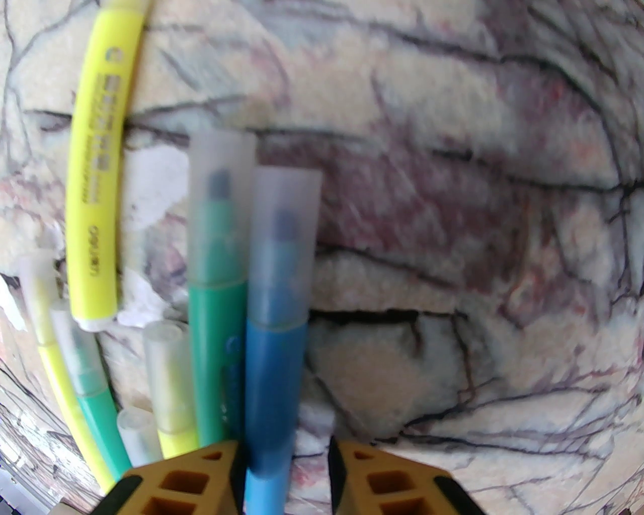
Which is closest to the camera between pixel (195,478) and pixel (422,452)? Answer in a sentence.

Pixel (195,478) is closest.

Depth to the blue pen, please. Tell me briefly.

Looks like 7.7 cm.

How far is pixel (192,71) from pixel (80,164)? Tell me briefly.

3.9 cm or so.

